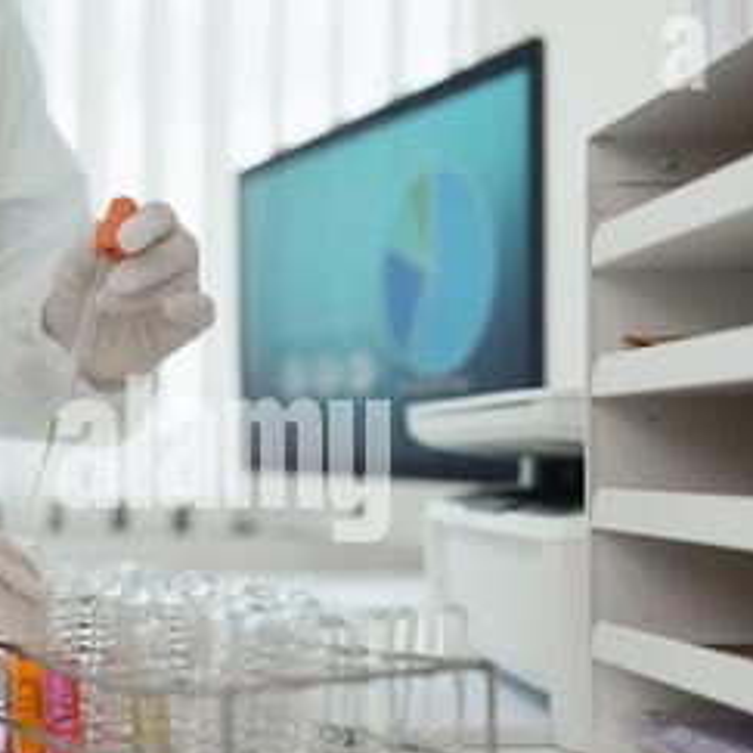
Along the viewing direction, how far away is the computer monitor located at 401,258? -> 176.7 cm.
